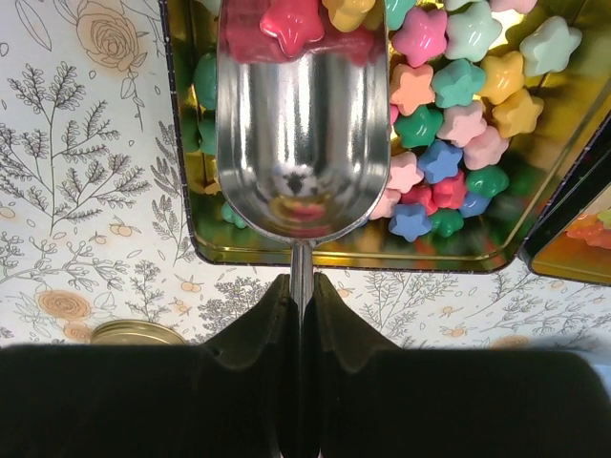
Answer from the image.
**Question:** How far from the camera would you say point (495, 255) is? Give it in cm. A rough figure will do.
**Answer:** 21 cm

**Question:** Guess how far the gold tin at (382, 256) is from the lens. Give it in cm. A rough figure will do.
**Answer:** 21 cm

**Question:** how far is point (206, 274) from the gold tin at (382, 256) in real life
Give it in cm. A rough figure will do.
**Answer:** 13 cm

**Question:** Guess how far the steel scoop at (301, 143) is from the lens. Give it in cm. A rough figure will do.
**Answer:** 13 cm

**Question:** How far away does point (231, 132) sit from the point where this was shot? Give it in cm. A rough figure will do.
**Answer:** 13 cm

**Question:** From this vantage point, how far off is point (468, 67)? Give it in cm. A rough figure will do.
**Answer:** 17 cm

